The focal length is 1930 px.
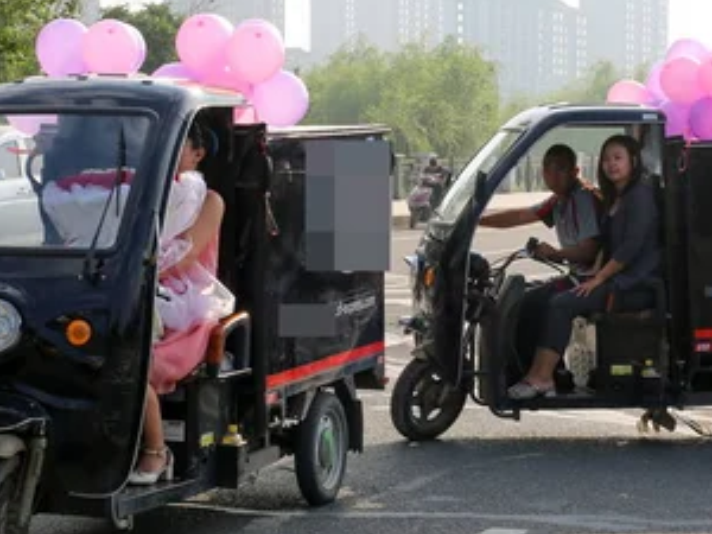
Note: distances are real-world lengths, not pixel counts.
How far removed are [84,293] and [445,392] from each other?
3972 mm

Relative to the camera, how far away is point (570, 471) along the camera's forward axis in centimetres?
959

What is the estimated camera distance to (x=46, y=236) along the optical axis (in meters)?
7.20

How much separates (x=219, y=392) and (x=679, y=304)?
3.49 metres

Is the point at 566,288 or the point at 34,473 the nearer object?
the point at 34,473

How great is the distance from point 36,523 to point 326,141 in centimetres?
207

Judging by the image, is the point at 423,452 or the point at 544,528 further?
the point at 423,452

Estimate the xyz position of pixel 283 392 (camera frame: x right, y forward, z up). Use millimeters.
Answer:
(-308, 8244, -534)

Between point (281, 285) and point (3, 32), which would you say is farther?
point (3, 32)

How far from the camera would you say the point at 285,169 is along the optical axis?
8323 mm

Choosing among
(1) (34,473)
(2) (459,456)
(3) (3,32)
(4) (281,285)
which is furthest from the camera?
(3) (3,32)

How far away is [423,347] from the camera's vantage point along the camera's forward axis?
10477mm

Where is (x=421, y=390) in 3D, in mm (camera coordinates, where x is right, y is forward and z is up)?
(356, 10548, -672)

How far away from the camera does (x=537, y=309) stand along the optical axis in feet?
34.7

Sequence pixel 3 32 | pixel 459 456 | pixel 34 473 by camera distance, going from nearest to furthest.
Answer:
pixel 34 473 < pixel 459 456 < pixel 3 32

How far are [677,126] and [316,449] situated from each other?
13.2 ft

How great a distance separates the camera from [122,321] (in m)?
6.97

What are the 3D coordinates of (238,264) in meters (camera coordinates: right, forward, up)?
(-0.49, 8.08, 0.01)

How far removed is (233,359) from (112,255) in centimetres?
111

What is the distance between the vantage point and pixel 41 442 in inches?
273

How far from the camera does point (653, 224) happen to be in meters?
10.4

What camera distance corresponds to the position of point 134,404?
7.01m

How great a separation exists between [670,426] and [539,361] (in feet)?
2.74
